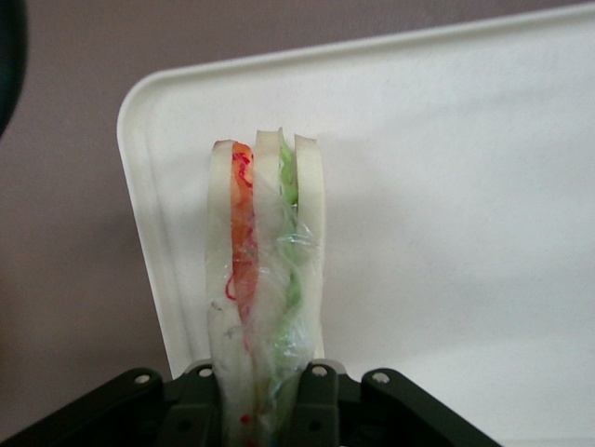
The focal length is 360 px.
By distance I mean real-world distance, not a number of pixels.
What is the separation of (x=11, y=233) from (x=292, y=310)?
0.22 metres

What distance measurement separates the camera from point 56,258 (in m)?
0.23

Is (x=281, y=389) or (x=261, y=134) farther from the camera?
(x=261, y=134)

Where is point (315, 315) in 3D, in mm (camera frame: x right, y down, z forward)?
(5, 30, 126)

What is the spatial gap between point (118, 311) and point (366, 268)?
0.17m

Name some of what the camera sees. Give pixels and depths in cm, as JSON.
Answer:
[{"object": "sandwich", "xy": [263, 279], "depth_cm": 12.6}]

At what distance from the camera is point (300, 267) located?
0.13m

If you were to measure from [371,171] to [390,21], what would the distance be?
0.250 ft

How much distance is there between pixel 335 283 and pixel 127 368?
0.517 feet

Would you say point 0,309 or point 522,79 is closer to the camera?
point 522,79

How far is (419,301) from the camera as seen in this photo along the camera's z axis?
0.706 feet

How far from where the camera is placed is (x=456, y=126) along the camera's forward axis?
0.19m

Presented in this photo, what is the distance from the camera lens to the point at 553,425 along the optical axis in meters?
0.23

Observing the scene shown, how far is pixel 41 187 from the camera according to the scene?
0.22 meters

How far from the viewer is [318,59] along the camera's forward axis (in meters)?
0.19

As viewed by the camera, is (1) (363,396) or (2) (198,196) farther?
(2) (198,196)

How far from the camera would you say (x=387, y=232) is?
0.679 feet

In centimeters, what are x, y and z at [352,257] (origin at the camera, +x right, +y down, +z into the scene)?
(3.1, 1.7, 21.2)
